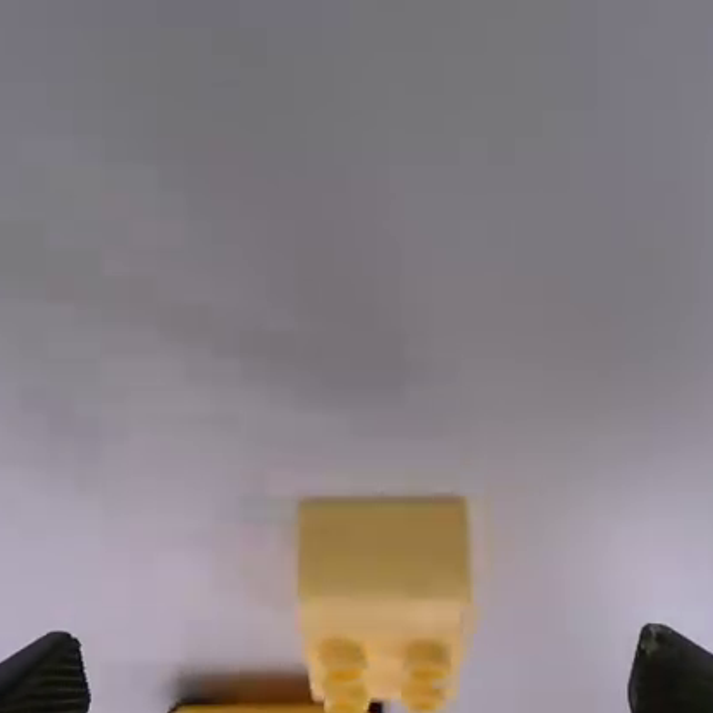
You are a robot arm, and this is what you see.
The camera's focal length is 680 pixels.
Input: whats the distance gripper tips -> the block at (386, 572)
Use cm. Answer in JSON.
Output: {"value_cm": 2.7}
